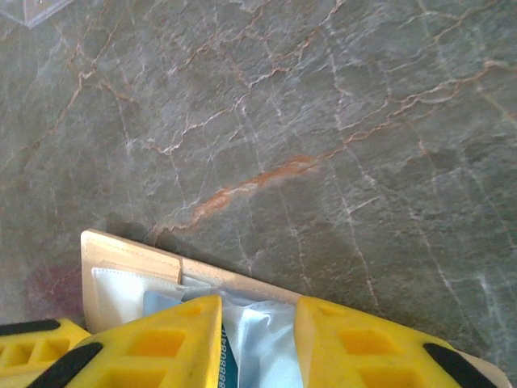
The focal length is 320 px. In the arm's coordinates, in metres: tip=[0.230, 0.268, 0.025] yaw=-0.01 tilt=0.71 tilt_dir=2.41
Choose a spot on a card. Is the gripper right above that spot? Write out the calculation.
Card: pixel (228, 360)
Going straight down, the gripper lands at: (273, 303)
Gap right in the image ≈ -0.013 m
Gap up in the image ≈ -0.019 m
Image right, in the arm's axes = (cos(yaw), sin(yaw)) = (cos(-0.01), sin(-0.01)) = (1.000, -0.010)
Image up, in the arm's axes = (-sin(yaw), cos(yaw)) = (0.010, 1.000)
Move = gap right * image right + gap up * image up = -0.013 * (1.000, -0.010) + (-0.019) * (0.010, 1.000) = (-0.013, -0.019) m
New position = tip + move = (0.230, 0.268) + (-0.013, -0.019) = (0.217, 0.249) m
Distance to move = sqrt((-0.013)^2 + (-0.019)^2) = 0.023 m
Lined up (within 0.02 m)? 0.023 >= 0.02, so no
